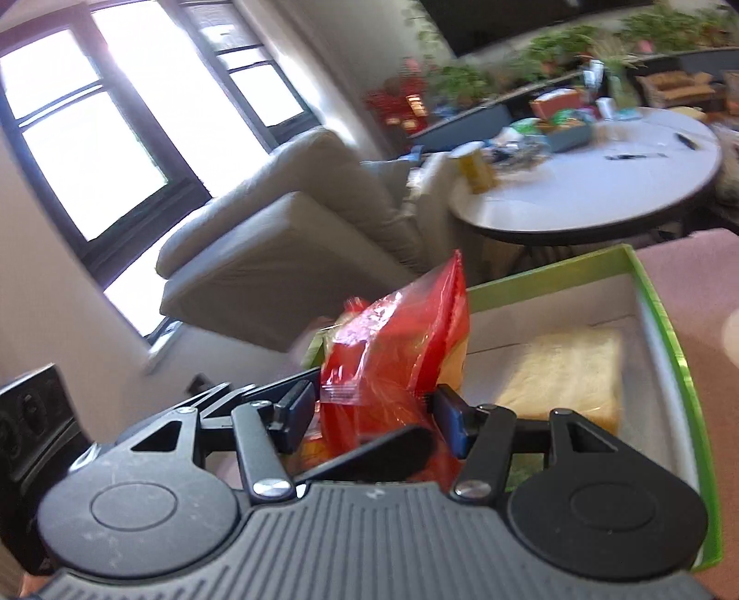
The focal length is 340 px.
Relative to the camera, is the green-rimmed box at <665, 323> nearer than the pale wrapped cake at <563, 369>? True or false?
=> True
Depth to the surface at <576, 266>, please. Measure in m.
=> Approx. 0.208m
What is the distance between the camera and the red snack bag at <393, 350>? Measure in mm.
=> Approx. 127mm
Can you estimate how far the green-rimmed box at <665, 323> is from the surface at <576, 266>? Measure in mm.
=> Approx. 88mm
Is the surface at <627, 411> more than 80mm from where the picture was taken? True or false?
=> True
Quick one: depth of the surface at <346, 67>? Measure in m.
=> Approx. 1.987m
